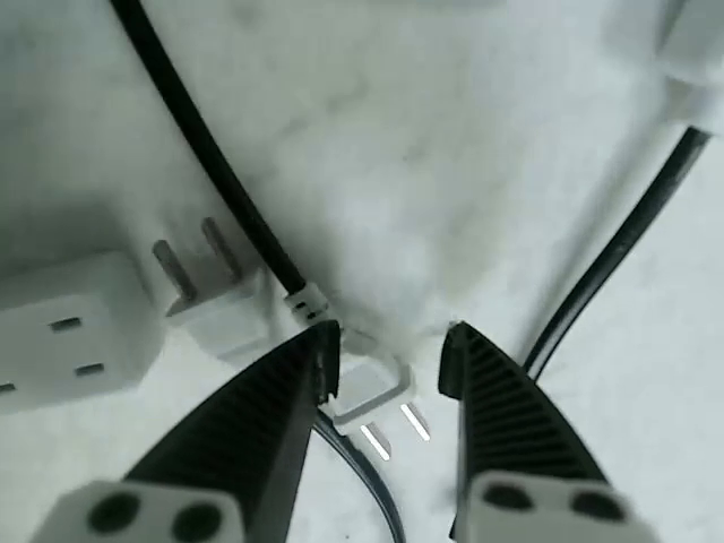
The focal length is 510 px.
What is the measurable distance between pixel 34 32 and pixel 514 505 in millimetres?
127

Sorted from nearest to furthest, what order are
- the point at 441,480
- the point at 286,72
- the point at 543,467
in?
the point at 543,467
the point at 286,72
the point at 441,480

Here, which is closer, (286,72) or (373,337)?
(286,72)

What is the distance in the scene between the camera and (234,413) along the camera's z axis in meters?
0.10

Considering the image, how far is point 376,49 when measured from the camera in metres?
0.11

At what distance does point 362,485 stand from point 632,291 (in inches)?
3.76

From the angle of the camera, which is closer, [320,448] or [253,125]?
[253,125]

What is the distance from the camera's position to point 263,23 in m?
0.11

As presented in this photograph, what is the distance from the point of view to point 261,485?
0.08 meters

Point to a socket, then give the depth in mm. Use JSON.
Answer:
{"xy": [68, 333], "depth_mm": 112}

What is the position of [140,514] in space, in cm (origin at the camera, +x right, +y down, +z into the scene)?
(-3.2, 3.4, 7.1)

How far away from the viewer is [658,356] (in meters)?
0.14

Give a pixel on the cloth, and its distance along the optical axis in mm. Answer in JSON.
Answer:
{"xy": [475, 136], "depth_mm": 115}

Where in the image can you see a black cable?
(205,148)

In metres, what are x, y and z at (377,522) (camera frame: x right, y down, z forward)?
(0.002, 0.079, 0.162)

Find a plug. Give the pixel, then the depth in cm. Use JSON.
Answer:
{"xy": [368, 388], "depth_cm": 12.8}

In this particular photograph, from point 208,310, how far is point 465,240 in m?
0.06

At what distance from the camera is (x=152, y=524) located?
0.229 feet

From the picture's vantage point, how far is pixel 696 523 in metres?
0.16

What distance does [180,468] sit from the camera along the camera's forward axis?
84 millimetres

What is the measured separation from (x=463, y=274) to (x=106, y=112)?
90mm
